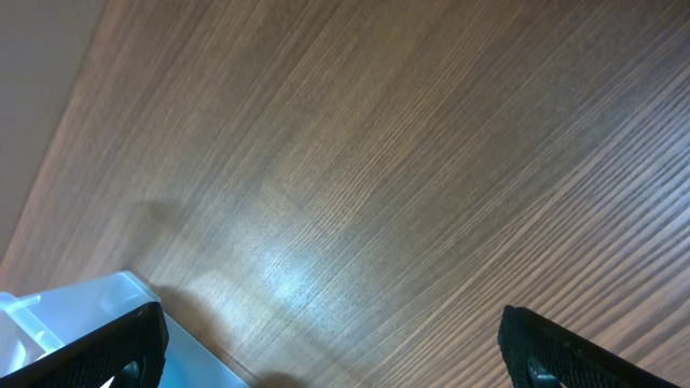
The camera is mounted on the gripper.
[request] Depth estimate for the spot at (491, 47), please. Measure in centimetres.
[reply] 29.3 cm
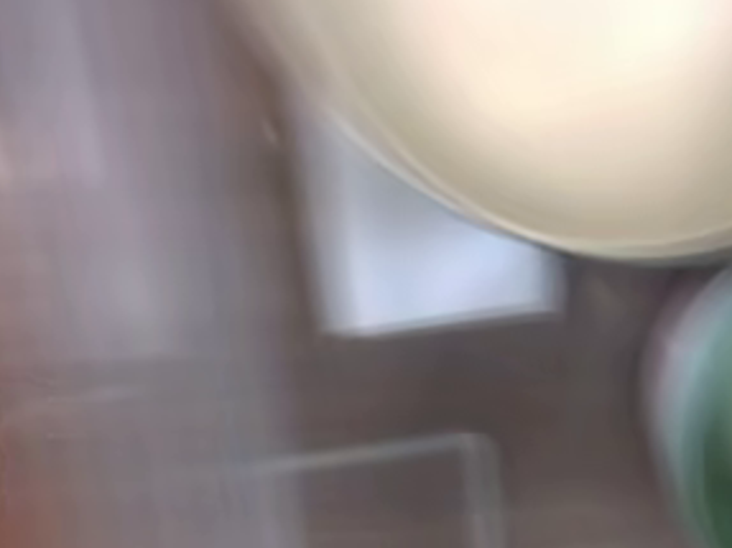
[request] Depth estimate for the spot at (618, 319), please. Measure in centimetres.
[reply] 27.1 cm
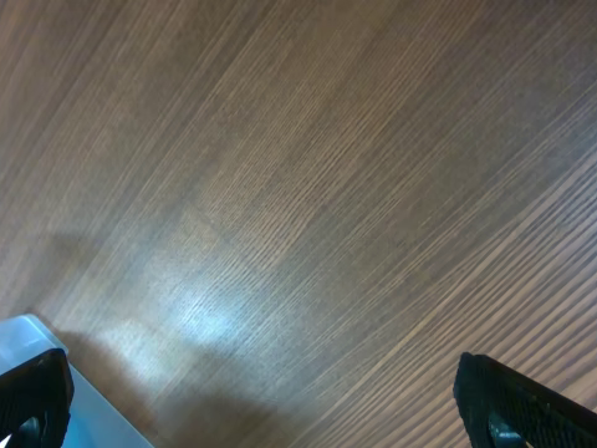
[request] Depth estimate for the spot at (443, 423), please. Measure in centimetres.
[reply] 33.6 cm
